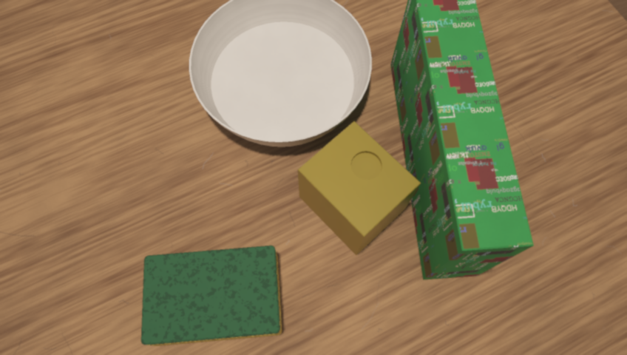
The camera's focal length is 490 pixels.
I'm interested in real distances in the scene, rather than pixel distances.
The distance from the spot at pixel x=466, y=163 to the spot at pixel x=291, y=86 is 7 in.
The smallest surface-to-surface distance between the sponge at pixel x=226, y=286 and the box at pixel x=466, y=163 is 4 in.
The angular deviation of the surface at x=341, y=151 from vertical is 90°.
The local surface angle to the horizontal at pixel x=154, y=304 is 0°.
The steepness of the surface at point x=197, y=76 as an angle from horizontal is 73°.
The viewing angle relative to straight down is 21°.
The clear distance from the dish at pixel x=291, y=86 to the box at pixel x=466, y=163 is 1 in.
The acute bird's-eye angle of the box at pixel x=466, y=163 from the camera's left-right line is 86°.
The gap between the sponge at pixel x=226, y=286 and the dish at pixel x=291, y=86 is 3 in.
